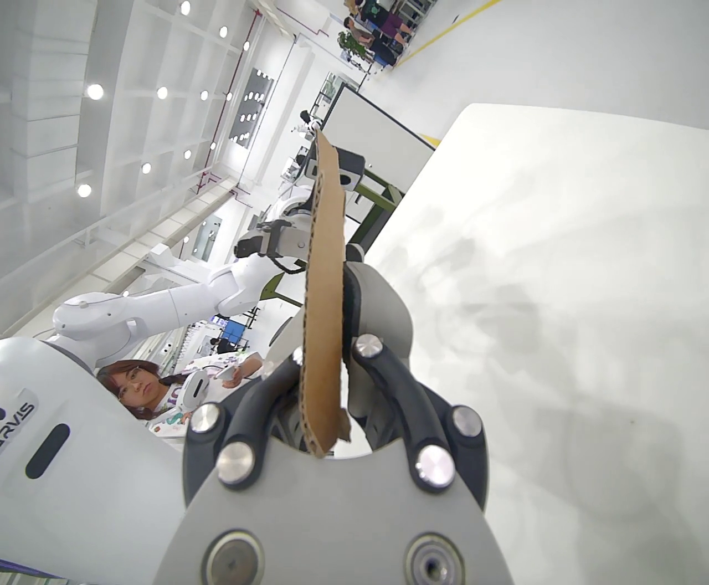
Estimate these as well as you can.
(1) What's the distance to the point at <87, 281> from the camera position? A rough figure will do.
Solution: ~455cm
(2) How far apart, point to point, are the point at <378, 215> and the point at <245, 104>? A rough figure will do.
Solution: ~660cm
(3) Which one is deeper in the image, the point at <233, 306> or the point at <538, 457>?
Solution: the point at <233, 306>
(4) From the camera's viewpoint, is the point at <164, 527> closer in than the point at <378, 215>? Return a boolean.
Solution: true
